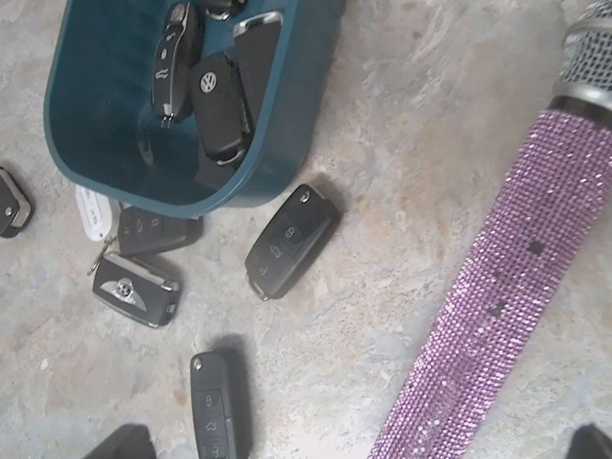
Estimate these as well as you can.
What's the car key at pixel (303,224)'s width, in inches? 1.4in
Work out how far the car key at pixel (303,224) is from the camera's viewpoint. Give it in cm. 24.9cm
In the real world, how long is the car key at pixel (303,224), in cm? 6.9cm
